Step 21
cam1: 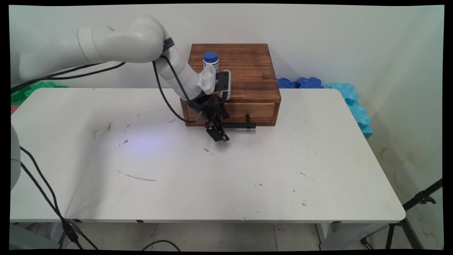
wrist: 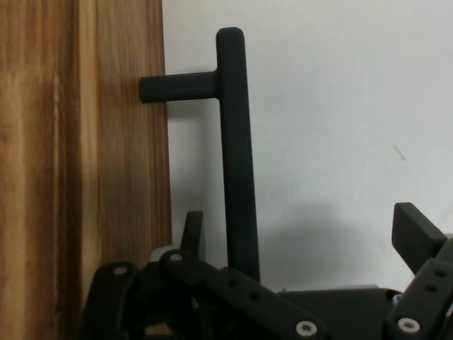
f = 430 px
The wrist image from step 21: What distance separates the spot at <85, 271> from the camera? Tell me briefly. Estimated at 0.137 meters.
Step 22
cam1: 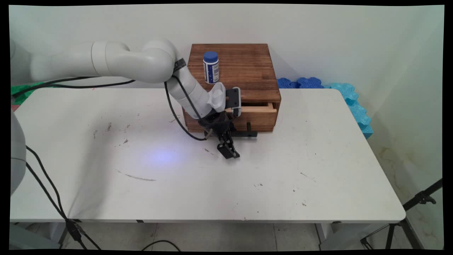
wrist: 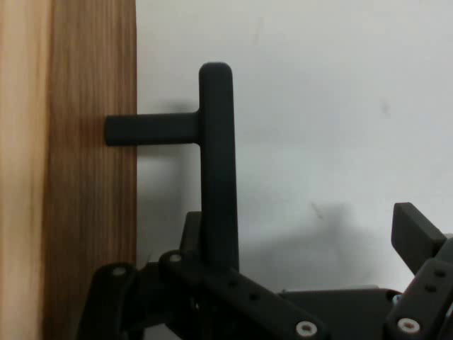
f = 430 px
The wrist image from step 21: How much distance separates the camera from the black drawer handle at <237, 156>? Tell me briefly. About 0.205 meters.
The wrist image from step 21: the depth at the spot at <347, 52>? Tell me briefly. 0.260 meters from the camera.
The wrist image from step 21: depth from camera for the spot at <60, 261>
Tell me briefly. The camera is 0.132 meters from the spot at <60, 261>.
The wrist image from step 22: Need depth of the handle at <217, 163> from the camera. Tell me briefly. 0.161 meters, roughly.
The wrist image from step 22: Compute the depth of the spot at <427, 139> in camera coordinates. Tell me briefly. It's roughly 0.225 meters from the lens.
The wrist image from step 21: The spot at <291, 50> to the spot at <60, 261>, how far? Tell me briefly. Roughly 0.190 meters.
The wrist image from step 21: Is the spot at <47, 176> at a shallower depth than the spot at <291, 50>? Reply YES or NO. YES.
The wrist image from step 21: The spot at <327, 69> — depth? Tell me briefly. Depth: 0.260 meters.
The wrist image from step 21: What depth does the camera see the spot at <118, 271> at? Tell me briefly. 0.127 meters or so.
